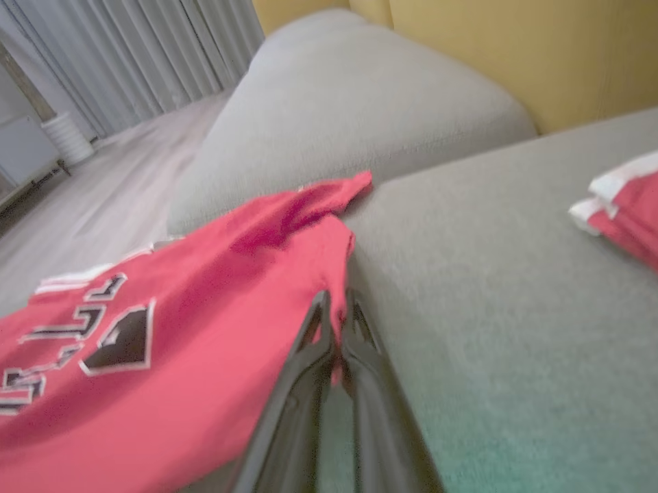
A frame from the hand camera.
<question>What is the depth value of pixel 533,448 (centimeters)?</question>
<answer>11.2 centimeters or so.</answer>
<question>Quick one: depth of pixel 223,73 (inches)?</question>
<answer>Roughly 126.4 inches.</answer>
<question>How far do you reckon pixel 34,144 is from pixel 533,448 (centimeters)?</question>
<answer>Estimated: 309.6 centimeters.</answer>
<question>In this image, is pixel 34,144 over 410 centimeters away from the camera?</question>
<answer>no</answer>
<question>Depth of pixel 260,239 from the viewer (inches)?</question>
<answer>I'd estimate 9.5 inches.</answer>
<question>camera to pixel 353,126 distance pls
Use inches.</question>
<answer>Depth: 19.2 inches.</answer>
